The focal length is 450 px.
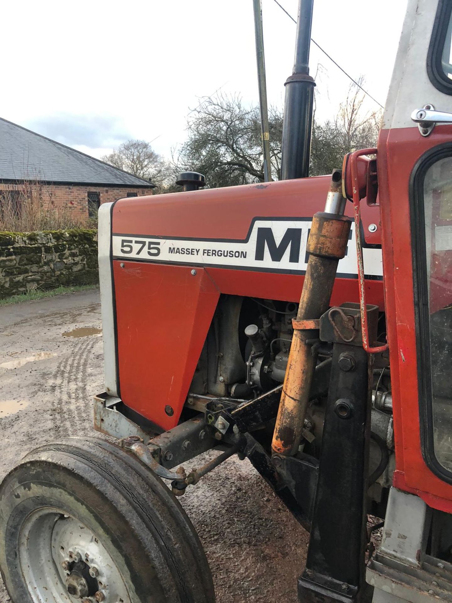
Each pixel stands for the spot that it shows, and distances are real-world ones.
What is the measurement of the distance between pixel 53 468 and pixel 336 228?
1242 millimetres

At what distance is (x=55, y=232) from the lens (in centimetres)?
950

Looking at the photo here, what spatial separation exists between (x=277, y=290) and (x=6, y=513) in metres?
1.35

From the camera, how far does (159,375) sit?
85.5 inches

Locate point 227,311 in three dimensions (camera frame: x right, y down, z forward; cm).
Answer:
(1, 5, 206)

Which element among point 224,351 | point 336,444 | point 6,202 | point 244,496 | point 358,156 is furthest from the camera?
point 6,202

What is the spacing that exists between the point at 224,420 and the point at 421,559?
2.97 feet

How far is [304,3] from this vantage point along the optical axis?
5.85 ft

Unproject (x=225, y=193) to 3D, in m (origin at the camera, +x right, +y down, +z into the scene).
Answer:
(0.00, -0.45, 1.86)

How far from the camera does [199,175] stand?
225 centimetres

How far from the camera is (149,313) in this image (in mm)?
2186

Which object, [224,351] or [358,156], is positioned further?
[224,351]

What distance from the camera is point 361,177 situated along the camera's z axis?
3.67 ft

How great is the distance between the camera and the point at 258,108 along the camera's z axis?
46.4 ft

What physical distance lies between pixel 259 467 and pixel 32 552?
0.96 meters

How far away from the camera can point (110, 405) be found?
2369 mm

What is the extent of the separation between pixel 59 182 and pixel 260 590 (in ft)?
55.2

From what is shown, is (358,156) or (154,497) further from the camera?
(154,497)

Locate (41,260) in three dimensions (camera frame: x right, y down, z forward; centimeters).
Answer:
(-380, -84, 919)

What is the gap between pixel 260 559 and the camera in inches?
87.4

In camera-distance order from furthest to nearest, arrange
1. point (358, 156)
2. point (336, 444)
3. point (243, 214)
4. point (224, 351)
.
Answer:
point (224, 351), point (243, 214), point (336, 444), point (358, 156)

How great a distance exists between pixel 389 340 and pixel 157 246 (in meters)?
1.28

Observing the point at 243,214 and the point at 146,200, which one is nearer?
the point at 243,214
